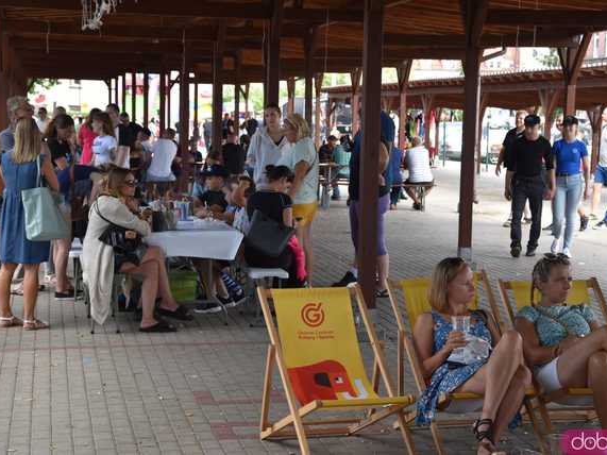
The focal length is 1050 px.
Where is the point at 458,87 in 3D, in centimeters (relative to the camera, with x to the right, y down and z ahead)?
(414, -373, 2807)

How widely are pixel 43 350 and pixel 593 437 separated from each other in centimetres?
422

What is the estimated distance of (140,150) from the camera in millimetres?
17008

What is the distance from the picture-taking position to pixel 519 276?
10.9 m

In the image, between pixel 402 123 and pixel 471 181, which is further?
pixel 402 123

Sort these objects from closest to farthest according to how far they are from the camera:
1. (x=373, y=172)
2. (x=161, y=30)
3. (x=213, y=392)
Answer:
(x=213, y=392) → (x=373, y=172) → (x=161, y=30)

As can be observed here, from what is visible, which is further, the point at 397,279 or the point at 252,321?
the point at 397,279

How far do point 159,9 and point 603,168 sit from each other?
807 cm

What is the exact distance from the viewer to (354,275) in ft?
28.4

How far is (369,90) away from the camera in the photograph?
7508 mm

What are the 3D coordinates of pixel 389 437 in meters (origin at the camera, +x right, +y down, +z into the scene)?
(0.43, 1.04, 5.20)

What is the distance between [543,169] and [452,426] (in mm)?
7289

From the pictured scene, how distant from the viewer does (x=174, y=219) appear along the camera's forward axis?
8.37 meters

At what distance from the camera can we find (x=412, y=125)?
35.0 m

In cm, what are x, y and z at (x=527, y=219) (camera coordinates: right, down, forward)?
(355, -13, 1664)

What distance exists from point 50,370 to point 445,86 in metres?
23.5

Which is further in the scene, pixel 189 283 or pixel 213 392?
pixel 189 283

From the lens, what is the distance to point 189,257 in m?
8.39

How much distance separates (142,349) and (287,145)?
8.98ft

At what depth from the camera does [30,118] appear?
7572 millimetres

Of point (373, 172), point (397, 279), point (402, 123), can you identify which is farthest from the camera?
point (402, 123)

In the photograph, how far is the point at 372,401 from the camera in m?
4.57

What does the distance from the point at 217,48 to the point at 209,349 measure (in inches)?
336
